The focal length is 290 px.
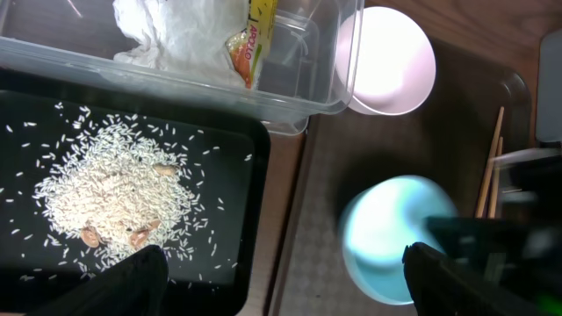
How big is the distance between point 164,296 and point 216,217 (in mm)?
89

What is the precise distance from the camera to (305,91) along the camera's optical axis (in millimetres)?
320

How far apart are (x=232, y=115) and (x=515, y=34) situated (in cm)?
43.3

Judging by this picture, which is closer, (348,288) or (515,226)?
(515,226)

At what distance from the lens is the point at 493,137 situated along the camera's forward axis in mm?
385

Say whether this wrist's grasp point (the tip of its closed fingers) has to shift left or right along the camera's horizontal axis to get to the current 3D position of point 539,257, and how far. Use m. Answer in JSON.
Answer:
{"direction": "right", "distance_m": 0.181}

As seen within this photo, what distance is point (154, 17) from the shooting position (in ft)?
0.834

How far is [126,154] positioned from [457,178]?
15.32 inches

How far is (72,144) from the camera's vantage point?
0.270 meters

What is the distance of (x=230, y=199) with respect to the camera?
29.9 cm

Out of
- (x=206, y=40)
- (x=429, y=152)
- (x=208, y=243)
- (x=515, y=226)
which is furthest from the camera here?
(x=429, y=152)

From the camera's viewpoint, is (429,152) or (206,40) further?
(429,152)

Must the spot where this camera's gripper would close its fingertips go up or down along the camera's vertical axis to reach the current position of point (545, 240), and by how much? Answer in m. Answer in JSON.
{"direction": "down", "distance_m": 0.024}

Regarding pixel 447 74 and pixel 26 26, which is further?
pixel 447 74

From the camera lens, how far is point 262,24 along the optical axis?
271 mm

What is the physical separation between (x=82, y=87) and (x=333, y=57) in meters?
0.232

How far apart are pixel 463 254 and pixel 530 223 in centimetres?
5.5

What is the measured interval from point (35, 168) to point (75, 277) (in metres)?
0.108

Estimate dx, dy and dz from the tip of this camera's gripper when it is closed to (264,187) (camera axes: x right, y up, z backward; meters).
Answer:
(-0.018, 0.004, -0.199)

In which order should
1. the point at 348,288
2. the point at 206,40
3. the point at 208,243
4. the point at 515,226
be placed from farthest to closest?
the point at 348,288, the point at 208,243, the point at 206,40, the point at 515,226

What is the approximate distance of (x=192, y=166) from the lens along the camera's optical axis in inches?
11.54

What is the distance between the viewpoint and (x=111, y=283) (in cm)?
6.8

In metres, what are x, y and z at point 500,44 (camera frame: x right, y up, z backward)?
(0.312, 0.164, -0.405)

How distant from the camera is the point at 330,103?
220 mm

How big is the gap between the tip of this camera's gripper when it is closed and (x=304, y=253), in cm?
22.8

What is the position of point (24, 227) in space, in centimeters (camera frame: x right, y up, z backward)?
(-23.5, -6.3, -25.6)

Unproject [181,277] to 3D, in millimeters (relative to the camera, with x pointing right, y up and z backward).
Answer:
(-101, -118, -281)
